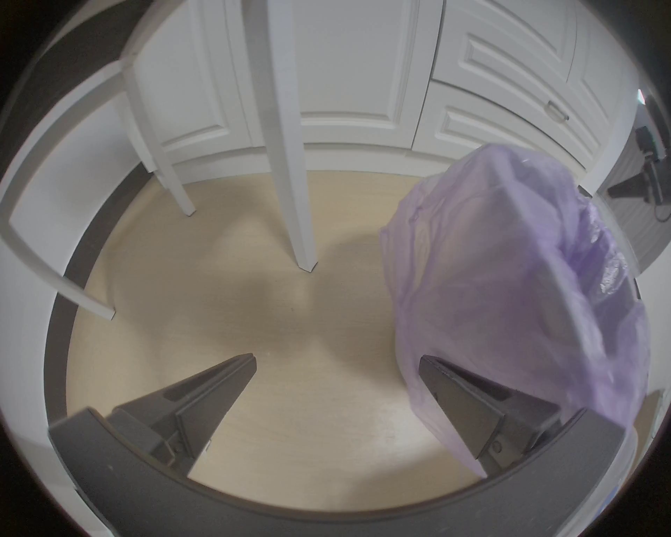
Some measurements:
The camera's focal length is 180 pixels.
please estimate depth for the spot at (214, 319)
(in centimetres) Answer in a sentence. Seen from the camera, the spot at (214, 319) lies at a depth of 25.7 centimetres.
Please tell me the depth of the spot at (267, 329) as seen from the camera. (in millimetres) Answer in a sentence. Seen from the camera, the spot at (267, 329) lies at a depth of 253 millimetres.
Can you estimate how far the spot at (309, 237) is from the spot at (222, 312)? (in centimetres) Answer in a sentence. The real-world distance between the spot at (222, 312) and the spot at (309, 237) is approximately 19.1 centimetres.
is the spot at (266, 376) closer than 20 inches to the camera Yes.
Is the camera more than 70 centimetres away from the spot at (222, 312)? No.
